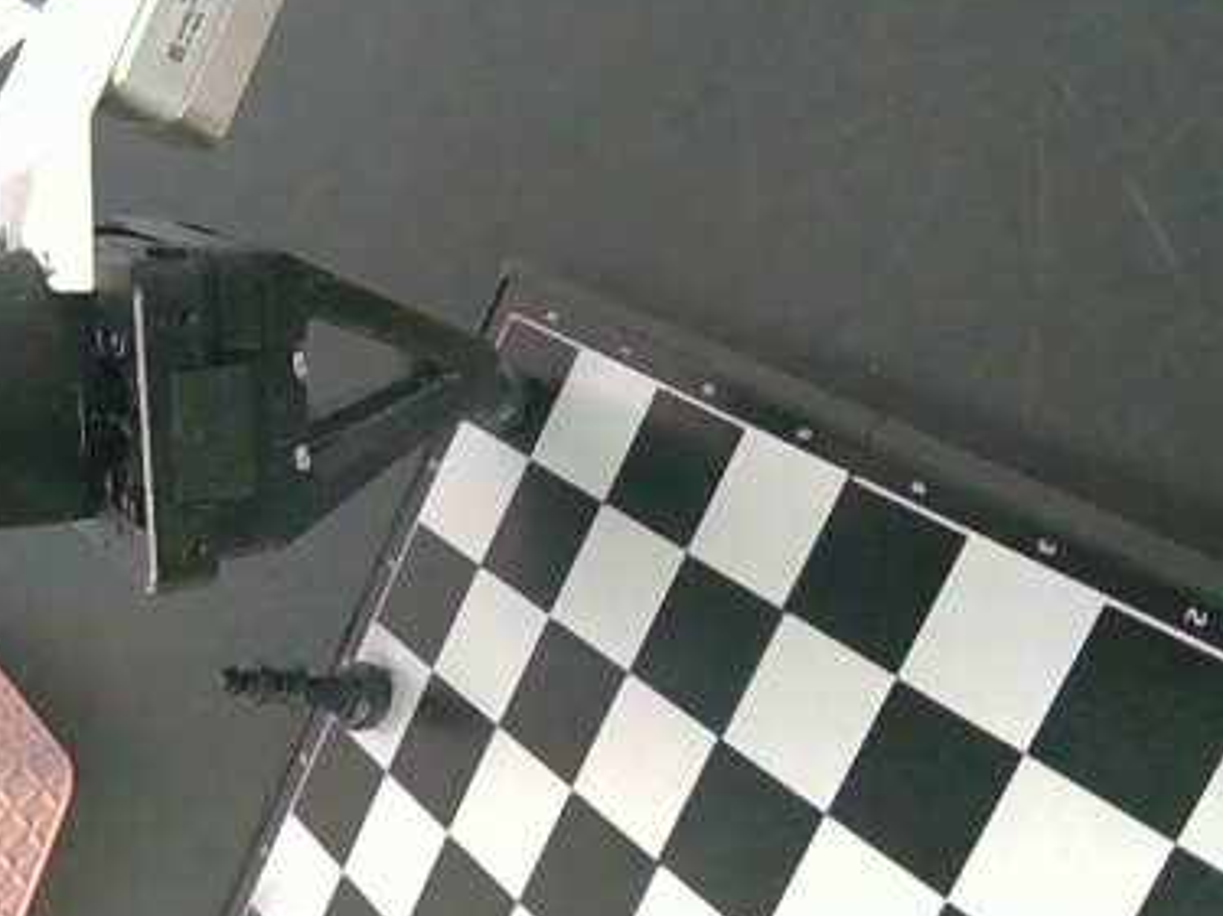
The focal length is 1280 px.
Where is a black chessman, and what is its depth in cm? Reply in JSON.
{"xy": [353, 692], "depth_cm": 34.7}
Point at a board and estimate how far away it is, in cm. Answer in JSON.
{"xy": [794, 709], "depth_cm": 26.9}
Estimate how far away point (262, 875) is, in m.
0.38
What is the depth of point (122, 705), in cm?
47.7
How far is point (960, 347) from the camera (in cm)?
27.9
